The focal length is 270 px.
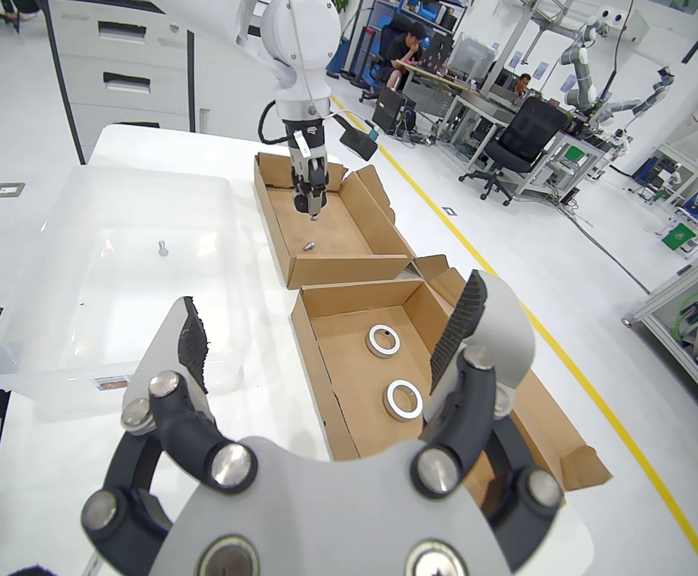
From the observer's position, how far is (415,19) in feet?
12.803

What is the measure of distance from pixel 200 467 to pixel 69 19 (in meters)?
1.184

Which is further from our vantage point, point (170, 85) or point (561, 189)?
point (561, 189)

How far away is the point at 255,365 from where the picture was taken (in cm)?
33.4

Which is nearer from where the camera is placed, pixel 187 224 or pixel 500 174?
pixel 187 224

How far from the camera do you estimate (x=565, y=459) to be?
443 millimetres

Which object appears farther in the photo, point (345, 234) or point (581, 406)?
point (581, 406)

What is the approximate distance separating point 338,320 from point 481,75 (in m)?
5.204

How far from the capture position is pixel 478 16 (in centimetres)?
419.6

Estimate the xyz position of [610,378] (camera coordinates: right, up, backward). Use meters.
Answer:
(1.730, -0.601, -1.766)

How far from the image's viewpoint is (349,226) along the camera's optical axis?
1.985ft

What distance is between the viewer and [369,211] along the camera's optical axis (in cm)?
59.5

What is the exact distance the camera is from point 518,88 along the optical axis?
12.806ft

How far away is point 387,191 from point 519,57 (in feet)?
12.827

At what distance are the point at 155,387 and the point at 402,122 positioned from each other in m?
4.196

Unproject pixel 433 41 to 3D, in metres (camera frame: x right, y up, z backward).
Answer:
(1.112, 3.258, -3.417)

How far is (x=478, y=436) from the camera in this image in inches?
2.55
